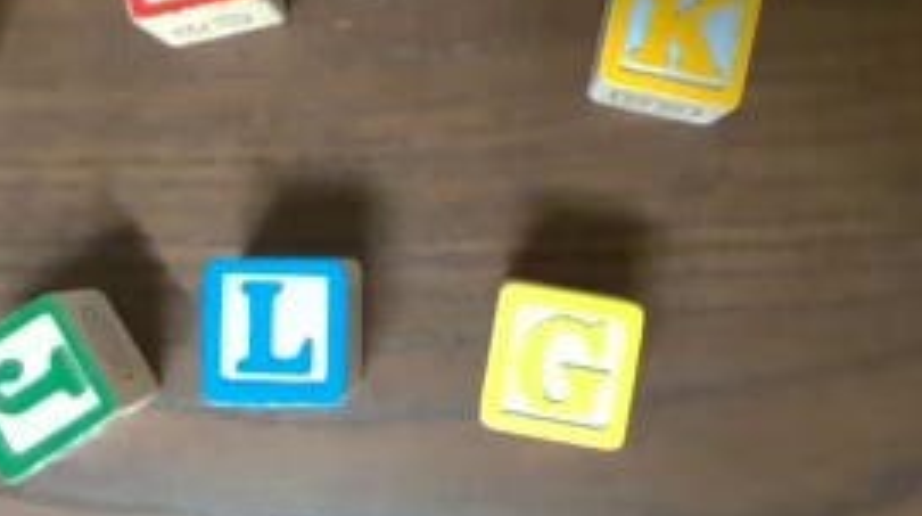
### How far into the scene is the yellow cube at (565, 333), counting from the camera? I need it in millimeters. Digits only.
229

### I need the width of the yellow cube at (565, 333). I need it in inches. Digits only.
1.2

